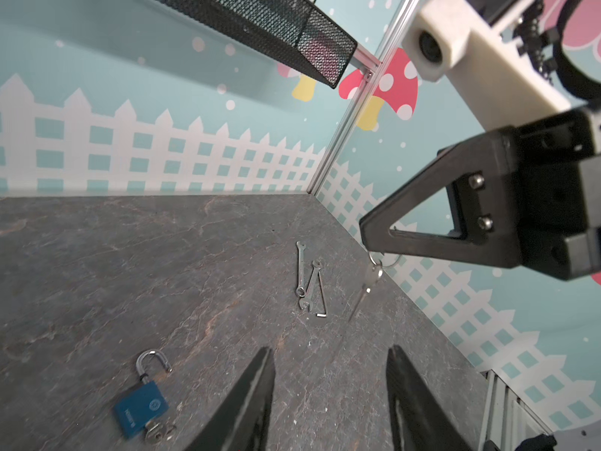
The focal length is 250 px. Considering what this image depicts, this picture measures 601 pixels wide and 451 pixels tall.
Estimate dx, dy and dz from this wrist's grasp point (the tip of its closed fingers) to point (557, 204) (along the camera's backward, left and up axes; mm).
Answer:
(-3, -103, 57)

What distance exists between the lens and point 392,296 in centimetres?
65.5

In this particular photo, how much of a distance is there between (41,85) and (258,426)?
1.742 feet

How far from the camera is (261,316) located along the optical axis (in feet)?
1.465

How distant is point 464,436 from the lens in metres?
0.434

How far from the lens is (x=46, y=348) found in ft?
1.016

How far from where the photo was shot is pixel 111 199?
0.497 meters

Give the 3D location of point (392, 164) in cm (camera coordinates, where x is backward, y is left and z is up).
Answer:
(-73.3, -28.2, 17.4)

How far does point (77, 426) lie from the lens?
0.276 m

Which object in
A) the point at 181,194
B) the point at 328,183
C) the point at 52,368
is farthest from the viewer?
the point at 328,183

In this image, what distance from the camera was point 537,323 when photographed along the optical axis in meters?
0.526

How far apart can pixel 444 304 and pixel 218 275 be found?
0.594 meters

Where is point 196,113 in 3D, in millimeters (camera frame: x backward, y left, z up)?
(-540, 211, 218)

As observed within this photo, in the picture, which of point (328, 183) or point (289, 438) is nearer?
point (289, 438)

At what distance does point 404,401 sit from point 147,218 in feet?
1.741

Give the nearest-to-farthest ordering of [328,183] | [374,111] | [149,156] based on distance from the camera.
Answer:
[149,156], [374,111], [328,183]

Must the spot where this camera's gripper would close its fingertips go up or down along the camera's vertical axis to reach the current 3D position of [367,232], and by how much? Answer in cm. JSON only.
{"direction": "up", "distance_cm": 4.5}

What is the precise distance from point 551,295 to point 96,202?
93.0cm

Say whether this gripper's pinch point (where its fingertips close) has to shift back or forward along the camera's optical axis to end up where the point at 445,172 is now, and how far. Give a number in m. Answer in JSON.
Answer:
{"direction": "forward", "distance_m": 0.027}

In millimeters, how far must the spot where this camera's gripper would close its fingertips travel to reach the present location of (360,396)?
391

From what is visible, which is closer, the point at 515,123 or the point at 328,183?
the point at 515,123

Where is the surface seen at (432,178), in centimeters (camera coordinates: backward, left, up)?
(-12.4, -7.0, 2.3)

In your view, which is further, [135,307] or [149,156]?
[149,156]

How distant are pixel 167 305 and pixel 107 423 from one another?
136 millimetres

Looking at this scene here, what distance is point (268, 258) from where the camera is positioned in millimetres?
559

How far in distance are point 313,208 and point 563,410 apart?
2.517 ft

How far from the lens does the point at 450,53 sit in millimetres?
120
